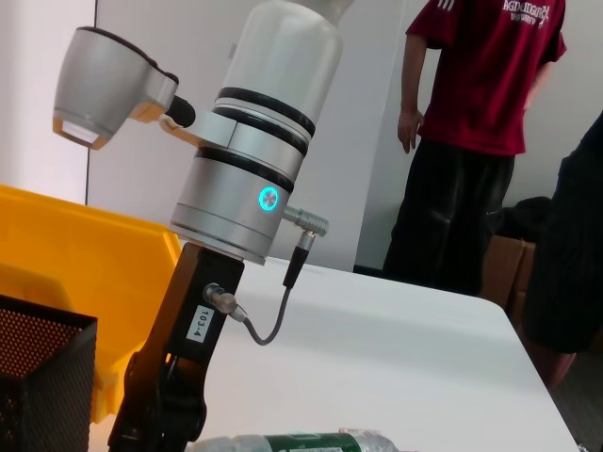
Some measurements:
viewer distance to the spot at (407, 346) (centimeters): 60.3
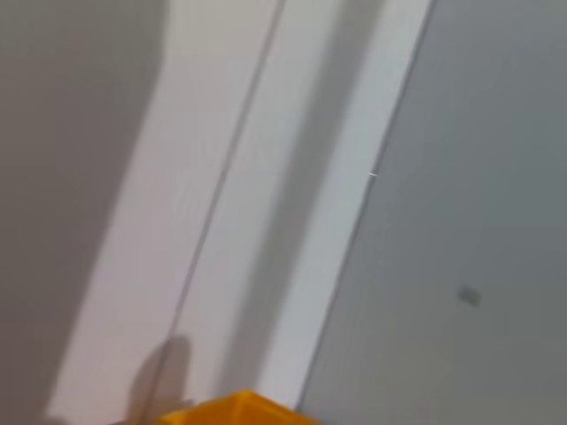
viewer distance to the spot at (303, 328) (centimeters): 81.0
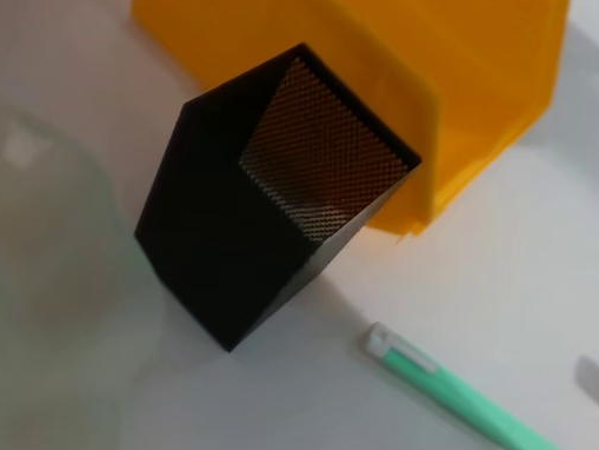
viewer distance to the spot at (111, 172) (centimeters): 40.4
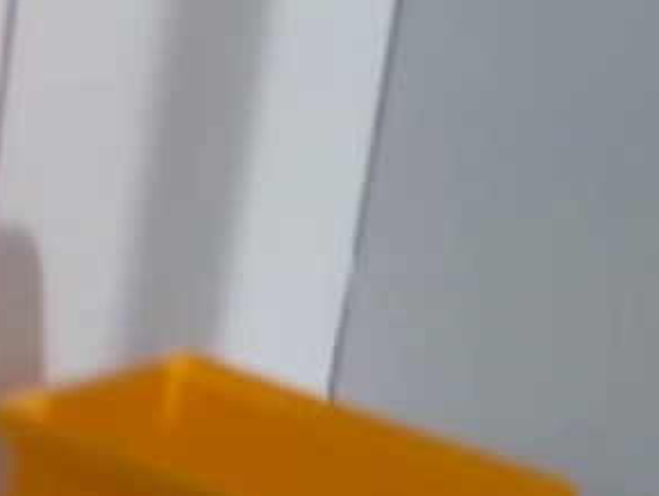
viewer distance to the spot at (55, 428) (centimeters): 48.8
